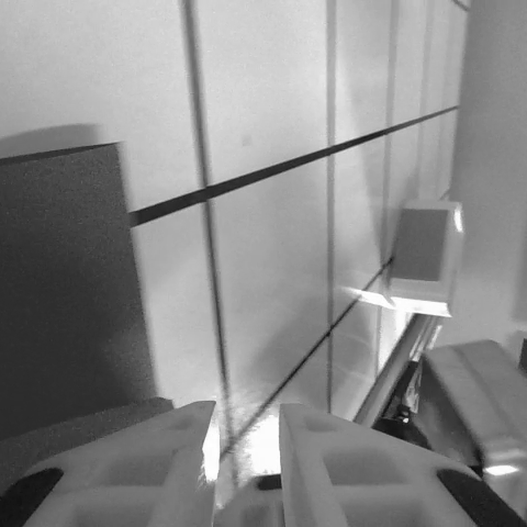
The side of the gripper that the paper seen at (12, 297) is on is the left.
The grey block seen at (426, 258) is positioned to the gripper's right.
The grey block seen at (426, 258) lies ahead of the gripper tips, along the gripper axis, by 229 millimetres.
